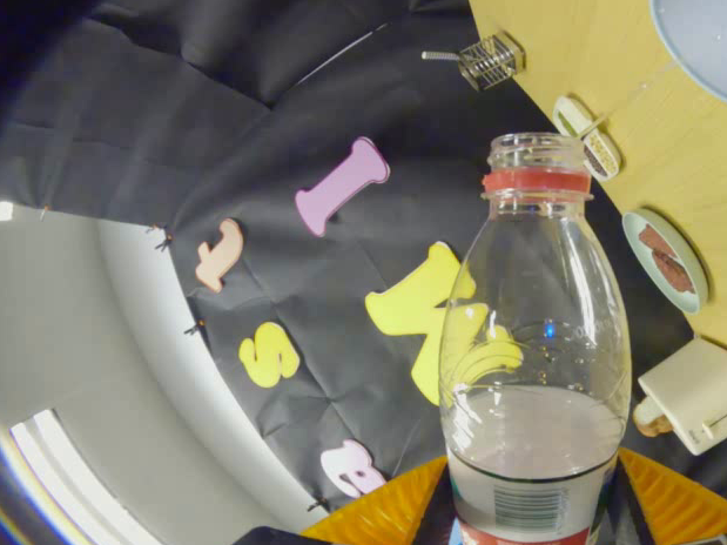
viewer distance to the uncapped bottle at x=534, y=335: 8.8 centimeters
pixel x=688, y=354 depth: 43.6 centimeters
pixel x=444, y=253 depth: 88.6 centimeters
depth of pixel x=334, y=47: 100.2 centimeters
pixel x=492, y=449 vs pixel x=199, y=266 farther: Pixel x=199, y=266
